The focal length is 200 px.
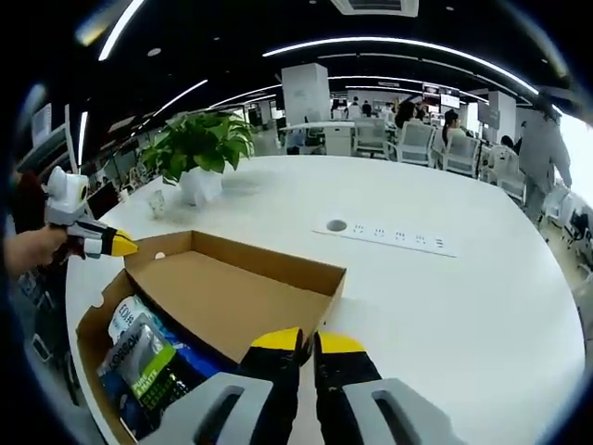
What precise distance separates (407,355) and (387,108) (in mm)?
6797

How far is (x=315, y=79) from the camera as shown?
397.9 centimetres

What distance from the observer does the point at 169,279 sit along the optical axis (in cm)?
21.4

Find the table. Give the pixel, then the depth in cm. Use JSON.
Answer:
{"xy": [463, 315], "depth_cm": 19.1}

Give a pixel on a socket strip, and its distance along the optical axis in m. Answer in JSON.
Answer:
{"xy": [388, 236], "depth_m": 0.348}

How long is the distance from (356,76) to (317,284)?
268.53 inches

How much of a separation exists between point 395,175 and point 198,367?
0.724 meters

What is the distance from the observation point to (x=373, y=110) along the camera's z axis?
191.25 inches

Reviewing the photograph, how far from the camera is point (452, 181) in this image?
57.6cm

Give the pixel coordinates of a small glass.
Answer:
(156, 202)

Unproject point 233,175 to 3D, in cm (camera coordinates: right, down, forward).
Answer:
(-31.7, -27.8, 78.5)

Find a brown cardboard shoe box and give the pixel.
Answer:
[86, 345]

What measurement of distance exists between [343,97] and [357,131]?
12.701 ft

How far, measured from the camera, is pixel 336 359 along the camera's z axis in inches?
2.96

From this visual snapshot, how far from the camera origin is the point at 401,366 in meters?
0.164

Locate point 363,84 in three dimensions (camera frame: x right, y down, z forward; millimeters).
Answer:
(1837, -4968, 4662)

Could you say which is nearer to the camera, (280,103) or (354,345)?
(354,345)

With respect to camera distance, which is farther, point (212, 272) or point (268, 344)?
point (212, 272)

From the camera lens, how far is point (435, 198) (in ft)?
1.521

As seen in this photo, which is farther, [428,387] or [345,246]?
[345,246]

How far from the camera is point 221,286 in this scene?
23.3 centimetres

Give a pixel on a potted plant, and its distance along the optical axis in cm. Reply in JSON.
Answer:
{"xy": [199, 148], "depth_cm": 44.8}
